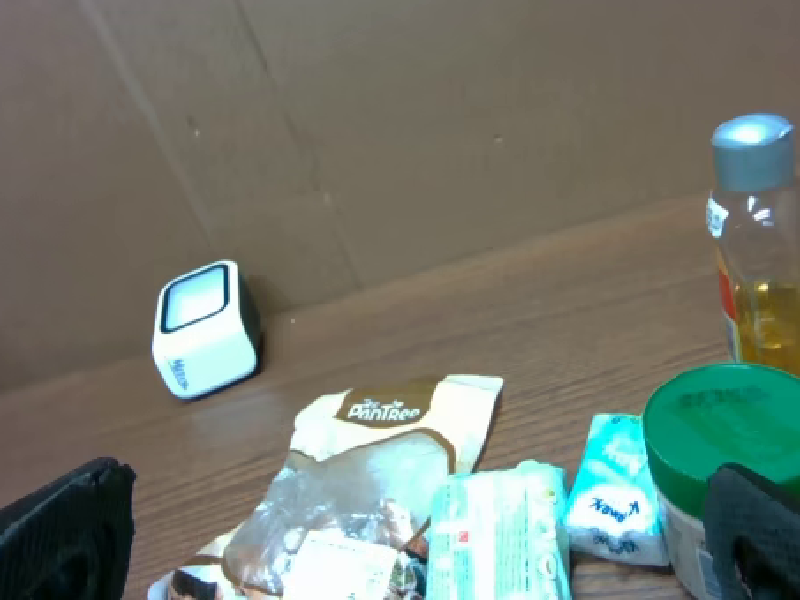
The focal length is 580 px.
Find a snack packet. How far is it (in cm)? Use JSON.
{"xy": [327, 544], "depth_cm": 28.9}
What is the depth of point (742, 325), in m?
0.27
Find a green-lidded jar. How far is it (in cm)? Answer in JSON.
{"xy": [737, 413], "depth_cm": 21.4}
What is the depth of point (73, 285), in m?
0.69
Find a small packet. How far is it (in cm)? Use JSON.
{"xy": [615, 505], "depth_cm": 26.3}
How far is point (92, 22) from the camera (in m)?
0.56
